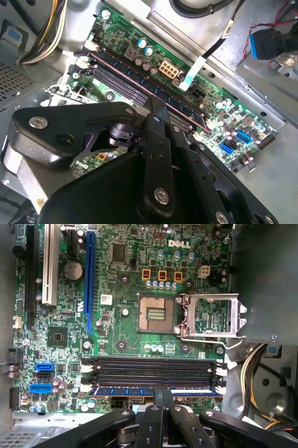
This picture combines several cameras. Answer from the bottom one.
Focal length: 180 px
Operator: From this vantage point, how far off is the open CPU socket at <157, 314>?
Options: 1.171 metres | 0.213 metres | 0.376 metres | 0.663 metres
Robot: 0.213 metres
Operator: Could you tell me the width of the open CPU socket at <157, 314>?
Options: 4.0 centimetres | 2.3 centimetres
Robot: 4.0 centimetres
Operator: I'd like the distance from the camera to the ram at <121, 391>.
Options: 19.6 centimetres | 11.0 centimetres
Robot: 19.6 centimetres
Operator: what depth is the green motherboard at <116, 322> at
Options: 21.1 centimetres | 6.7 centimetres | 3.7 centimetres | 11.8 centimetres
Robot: 21.1 centimetres
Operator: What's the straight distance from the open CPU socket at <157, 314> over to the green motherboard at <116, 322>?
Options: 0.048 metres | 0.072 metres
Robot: 0.048 metres
